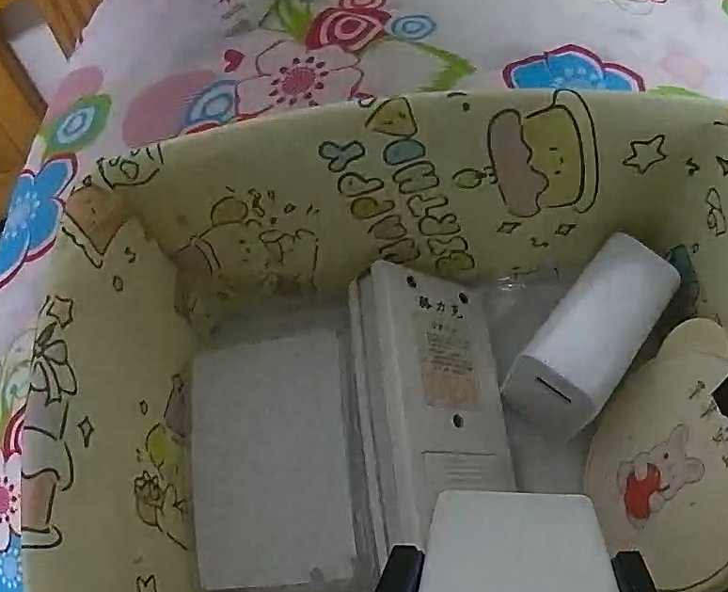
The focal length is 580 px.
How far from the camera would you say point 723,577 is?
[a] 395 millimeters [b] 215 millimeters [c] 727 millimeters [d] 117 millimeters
d
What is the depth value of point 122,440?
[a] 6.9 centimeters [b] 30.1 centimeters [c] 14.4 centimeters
c
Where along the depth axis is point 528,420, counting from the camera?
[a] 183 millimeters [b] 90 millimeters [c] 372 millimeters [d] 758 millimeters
a
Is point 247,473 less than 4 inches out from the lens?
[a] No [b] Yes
a
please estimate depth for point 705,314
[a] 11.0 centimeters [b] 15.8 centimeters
b
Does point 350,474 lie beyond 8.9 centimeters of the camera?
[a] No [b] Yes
b
